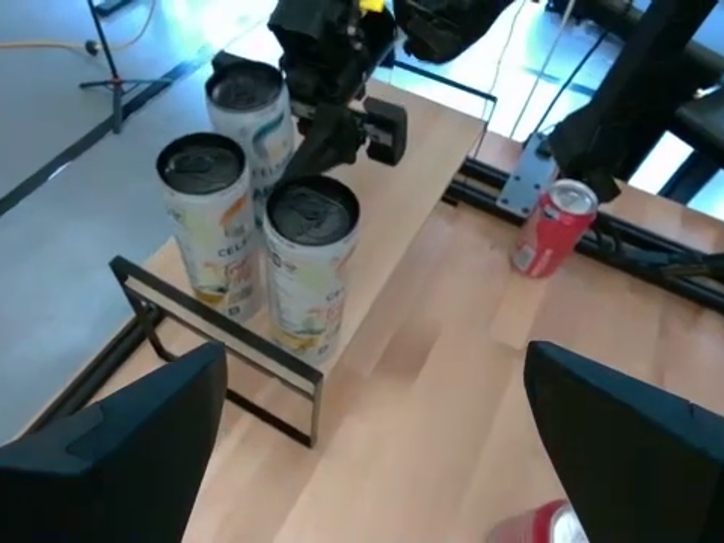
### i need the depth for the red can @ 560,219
55.1 cm

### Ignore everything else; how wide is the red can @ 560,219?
6.0 cm

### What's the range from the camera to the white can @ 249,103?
33.0 cm

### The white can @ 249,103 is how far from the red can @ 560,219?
39.1 cm

